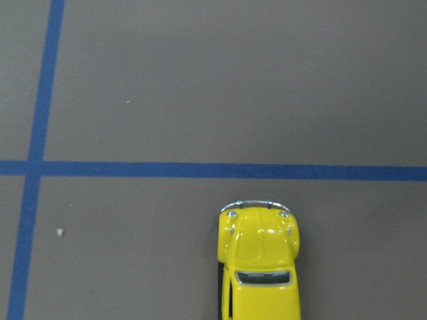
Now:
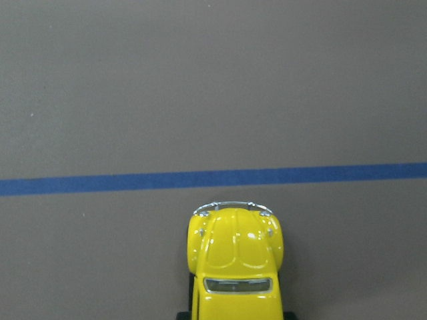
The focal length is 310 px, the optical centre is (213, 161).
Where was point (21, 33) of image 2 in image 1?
[112, 21]
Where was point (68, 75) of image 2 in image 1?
[159, 69]
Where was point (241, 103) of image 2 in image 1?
[319, 105]
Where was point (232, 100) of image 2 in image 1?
[311, 102]
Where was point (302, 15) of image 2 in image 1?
[381, 15]
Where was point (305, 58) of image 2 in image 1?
[381, 62]
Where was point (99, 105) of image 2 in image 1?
[190, 101]
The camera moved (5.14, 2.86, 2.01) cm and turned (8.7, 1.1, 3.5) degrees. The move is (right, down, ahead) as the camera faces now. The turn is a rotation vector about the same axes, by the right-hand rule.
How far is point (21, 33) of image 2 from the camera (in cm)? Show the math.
In image 1: (112, 21)
Lens distortion: small
With the camera's turn undone = (112, 21) rotated by (-8.7, -1.1, -3.5) degrees = (104, 80)
Disparity in x = 104 - 21 = 83 px
Pixels from centre = 104 - 213 = -109 px
Depth = (focal length × move right - pixels from centre × move ahead) / disparity = (310 × 5.14 - (-109) × 2.01) / 83 = (1593.4 - (-219.09)) / 83 = 1812.49 / 83 = 21.8 cm
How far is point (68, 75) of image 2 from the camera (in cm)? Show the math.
In image 1: (159, 69)
Lens distortion: small
With the camera's turn undone = (159, 69) rotated by (-8.7, -1.1, -3.5) degrees = (151, 122)
Disparity in x = 151 - 68 = 83 px
Pixels from centre = 151 - 213 = -62 px
Depth = (focal length × move right - pixels from centre × move ahead) / disparity = (310 × 5.14 - (-62) × 2.01) / 83 = (1593.4 - (-124.62)) / 83 = 1718.02 / 83 = 20.7 cm
